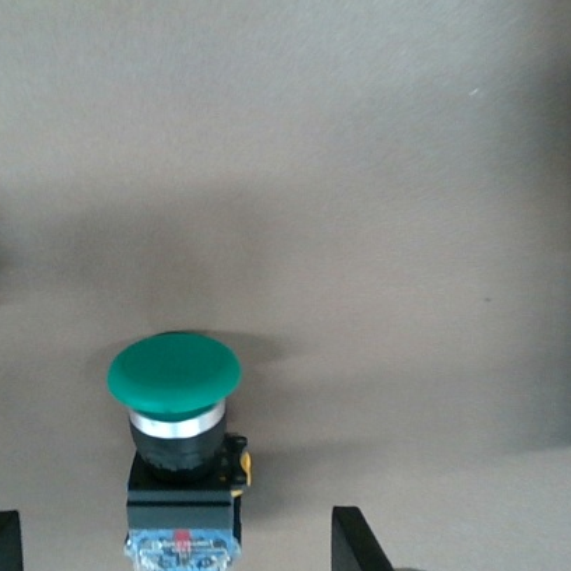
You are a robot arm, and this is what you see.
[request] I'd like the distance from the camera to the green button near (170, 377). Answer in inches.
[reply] 6.1 in
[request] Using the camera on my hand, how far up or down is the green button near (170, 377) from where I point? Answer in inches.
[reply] up 1.8 in
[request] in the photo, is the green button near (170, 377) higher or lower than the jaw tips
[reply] higher
